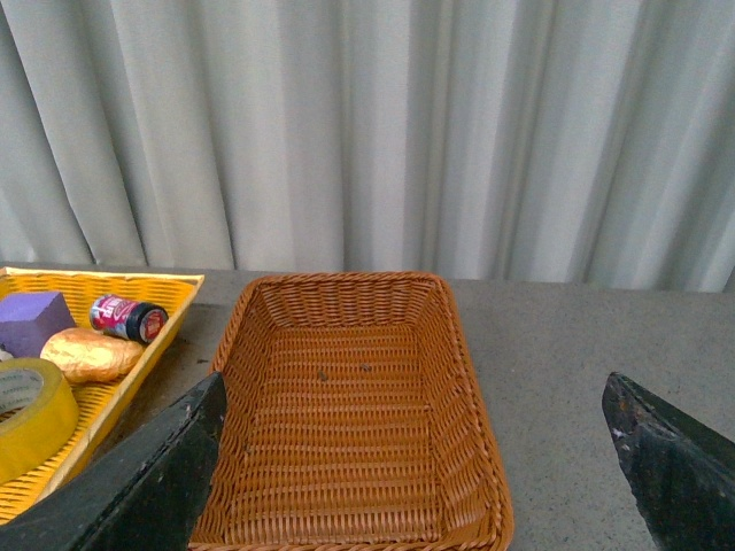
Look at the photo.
(1) Where in the image can you see the brown basket? If it isn't there, say null.
Solution: x=346, y=436
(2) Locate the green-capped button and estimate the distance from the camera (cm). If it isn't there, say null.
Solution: null
